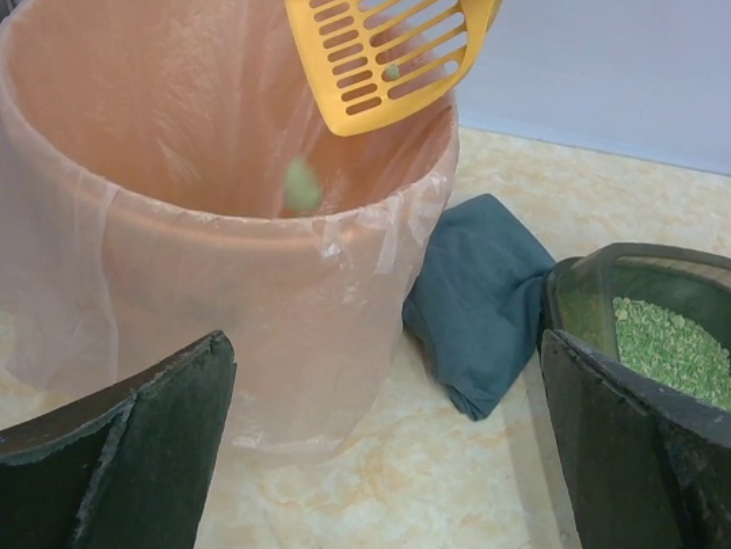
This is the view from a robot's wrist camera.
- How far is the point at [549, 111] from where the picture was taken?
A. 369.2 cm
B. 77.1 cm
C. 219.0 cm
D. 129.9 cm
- B
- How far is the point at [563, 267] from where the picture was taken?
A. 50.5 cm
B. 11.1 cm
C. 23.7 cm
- A
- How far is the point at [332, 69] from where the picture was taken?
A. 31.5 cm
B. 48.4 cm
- A
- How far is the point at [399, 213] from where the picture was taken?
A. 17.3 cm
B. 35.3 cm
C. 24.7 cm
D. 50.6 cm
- C
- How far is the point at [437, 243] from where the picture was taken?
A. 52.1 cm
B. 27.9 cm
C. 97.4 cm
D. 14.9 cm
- A
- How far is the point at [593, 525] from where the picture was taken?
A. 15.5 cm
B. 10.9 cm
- B
